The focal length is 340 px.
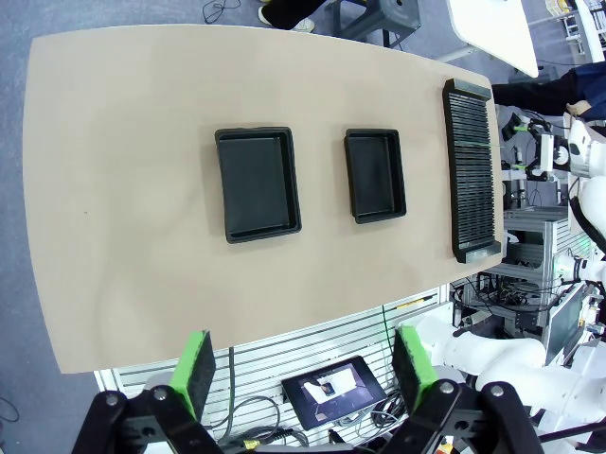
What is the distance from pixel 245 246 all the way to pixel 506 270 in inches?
68.06

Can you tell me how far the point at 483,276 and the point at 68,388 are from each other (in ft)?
7.99

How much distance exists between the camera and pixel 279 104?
1.992 ft

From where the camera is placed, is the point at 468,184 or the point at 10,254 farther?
the point at 10,254

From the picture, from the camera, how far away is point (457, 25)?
0.83 meters

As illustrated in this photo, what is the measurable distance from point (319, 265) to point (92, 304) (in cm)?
43.1

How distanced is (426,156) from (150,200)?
624 mm

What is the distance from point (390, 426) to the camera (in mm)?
986

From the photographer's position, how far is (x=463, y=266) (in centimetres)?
88.0

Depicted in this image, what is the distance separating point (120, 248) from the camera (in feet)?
1.66

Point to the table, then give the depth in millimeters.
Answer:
[114, 189], 492 millimeters

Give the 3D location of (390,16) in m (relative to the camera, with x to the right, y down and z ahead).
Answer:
(0.388, -0.961, 1.283)

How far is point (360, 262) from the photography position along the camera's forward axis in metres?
0.72

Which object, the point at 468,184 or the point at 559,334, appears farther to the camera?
the point at 559,334

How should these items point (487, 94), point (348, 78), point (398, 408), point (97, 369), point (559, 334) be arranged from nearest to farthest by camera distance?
point (97, 369) → point (348, 78) → point (487, 94) → point (398, 408) → point (559, 334)

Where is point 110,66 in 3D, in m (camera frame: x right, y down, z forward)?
(-0.326, -0.277, 0.463)

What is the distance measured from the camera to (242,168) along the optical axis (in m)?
0.59

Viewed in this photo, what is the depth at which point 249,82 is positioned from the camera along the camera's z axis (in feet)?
1.89
